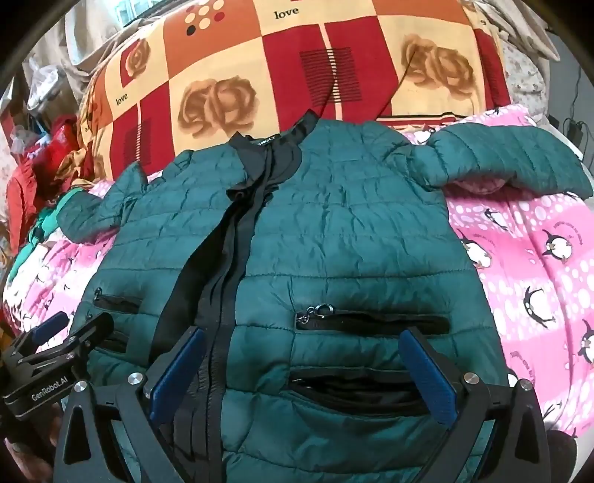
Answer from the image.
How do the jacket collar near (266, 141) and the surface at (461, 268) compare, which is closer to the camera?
the surface at (461, 268)
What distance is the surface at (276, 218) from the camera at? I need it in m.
0.229 m
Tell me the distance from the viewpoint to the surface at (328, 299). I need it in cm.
16.3 cm
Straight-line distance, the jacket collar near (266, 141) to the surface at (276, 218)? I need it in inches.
8.8 in
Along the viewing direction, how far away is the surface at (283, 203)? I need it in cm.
24.7 cm
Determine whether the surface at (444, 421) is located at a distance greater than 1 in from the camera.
yes
